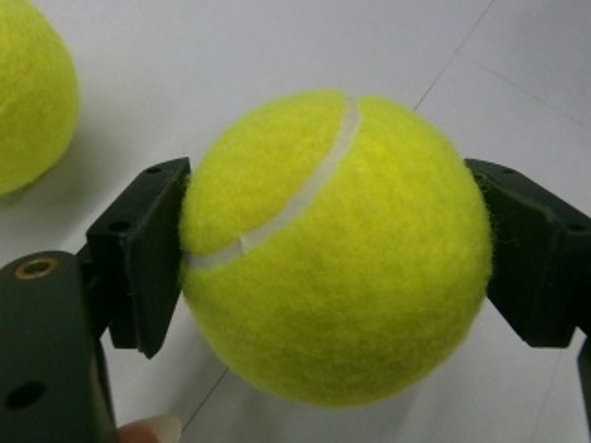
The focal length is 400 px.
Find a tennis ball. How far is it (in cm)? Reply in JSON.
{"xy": [335, 224], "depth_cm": 7.1}
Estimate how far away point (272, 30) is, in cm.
18.6
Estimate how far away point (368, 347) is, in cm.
7.4
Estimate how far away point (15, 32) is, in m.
0.103
